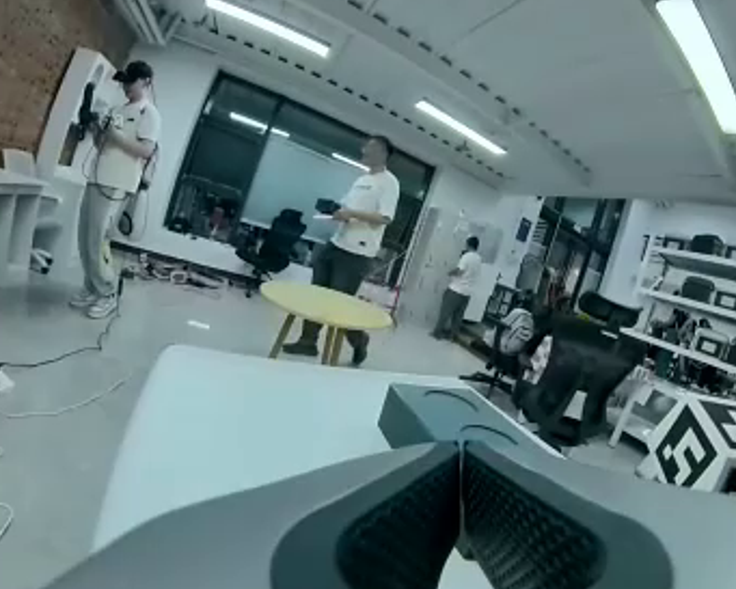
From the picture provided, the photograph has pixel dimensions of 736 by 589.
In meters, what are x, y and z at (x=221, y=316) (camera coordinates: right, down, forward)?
(-1.382, 0.205, 3.097)

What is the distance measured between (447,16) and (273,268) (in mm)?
3326

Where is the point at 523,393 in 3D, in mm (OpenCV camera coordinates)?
(943, 641, 1837)

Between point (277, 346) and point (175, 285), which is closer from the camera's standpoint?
point (277, 346)

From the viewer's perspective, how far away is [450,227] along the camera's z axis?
192.06 inches

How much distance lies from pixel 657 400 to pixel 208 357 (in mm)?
4035

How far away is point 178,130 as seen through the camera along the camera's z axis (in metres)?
3.969

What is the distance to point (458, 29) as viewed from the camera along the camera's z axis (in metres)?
2.125

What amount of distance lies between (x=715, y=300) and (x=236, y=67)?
617.0cm

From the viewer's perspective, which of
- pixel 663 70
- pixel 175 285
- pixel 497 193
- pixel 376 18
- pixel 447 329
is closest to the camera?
pixel 663 70

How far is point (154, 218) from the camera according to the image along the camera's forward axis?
4125 millimetres

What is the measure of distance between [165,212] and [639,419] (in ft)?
20.153

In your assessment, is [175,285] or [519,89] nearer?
[519,89]

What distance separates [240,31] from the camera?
11.094 ft

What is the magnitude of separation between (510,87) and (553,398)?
286.1 cm

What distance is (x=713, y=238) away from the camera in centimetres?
184.7

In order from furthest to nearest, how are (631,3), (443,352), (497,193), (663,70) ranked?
1. (497,193)
2. (443,352)
3. (663,70)
4. (631,3)

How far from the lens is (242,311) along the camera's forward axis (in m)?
3.426

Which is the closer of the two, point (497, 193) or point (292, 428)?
point (292, 428)

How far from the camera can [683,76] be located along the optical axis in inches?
47.84

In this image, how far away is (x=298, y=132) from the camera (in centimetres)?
462.3

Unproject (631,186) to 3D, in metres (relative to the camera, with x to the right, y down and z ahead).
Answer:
(3.167, -1.353, 3.026)

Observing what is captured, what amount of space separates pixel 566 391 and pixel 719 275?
2376mm
